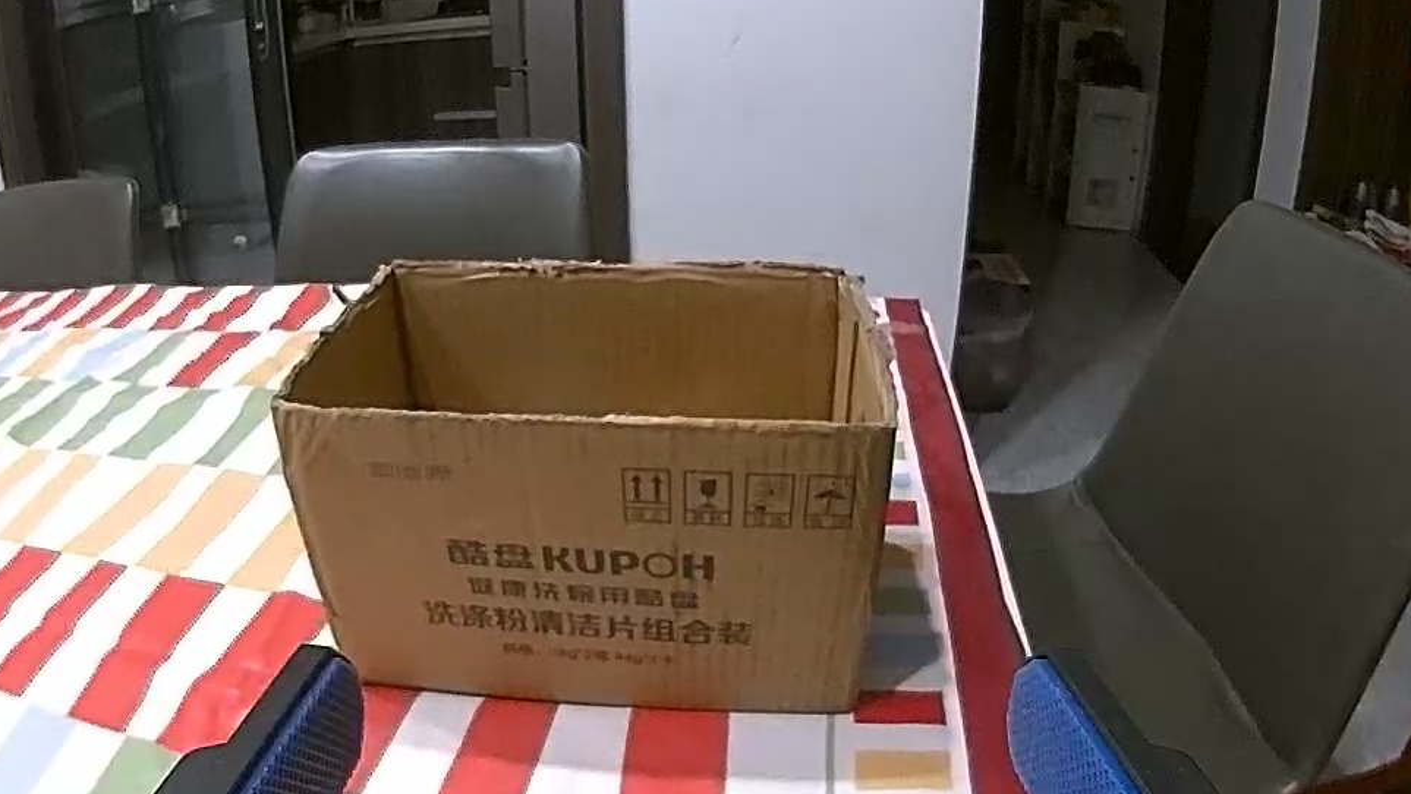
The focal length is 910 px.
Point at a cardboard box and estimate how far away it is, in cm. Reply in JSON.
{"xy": [554, 482], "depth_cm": 31.7}
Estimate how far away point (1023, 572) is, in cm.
82.2
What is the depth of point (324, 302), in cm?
81.2
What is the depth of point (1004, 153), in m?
3.859
